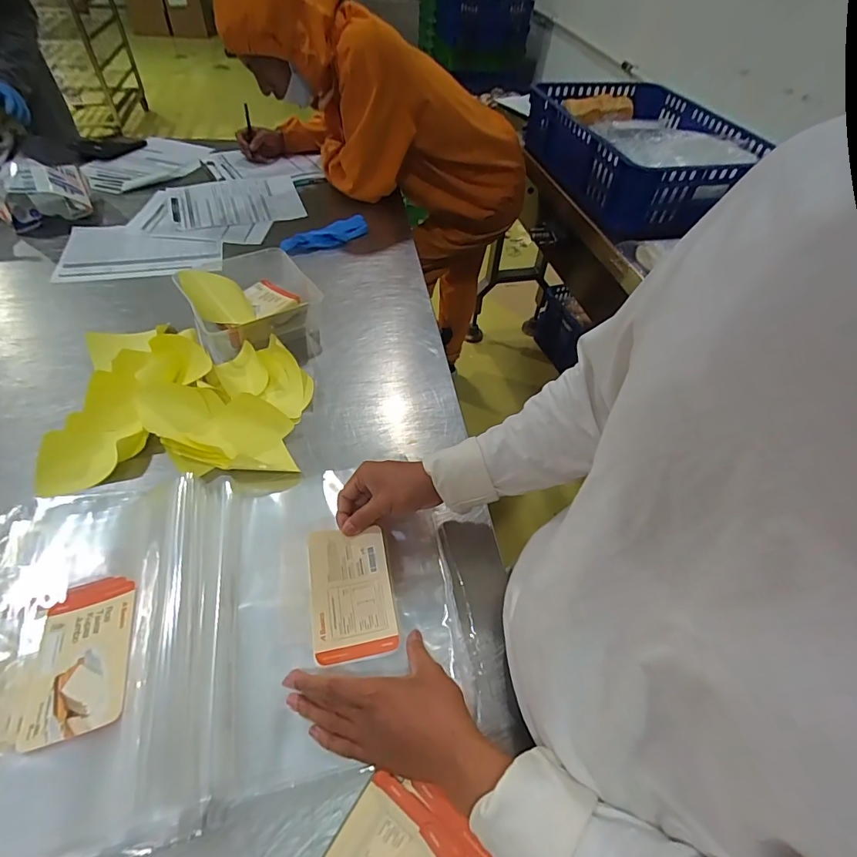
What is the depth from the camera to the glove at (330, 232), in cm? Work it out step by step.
Edge pixels: (285, 252), (367, 224)
Real size across the line of sight ≈ 18.8 cm
Size in pixels = √((367 - 285)² + (252 - 224)²) = 87 px
Focal length ≈ 450 px
Distance from the camera = focal length · real size / size in pixels = 450 · 18.8 / 87 = 97.2 cm
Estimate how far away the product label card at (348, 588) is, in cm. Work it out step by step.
Edge pixels: (337, 530), (355, 661)
Real size across the line of sight ≈ 13.8 cm
Size in pixels = √((355 - 337)² + (661 - 530)²) = 132 px
Distance from the camera = focal length · real size / size in pixels = 450 · 13.8 / 132 = 47.0 cm
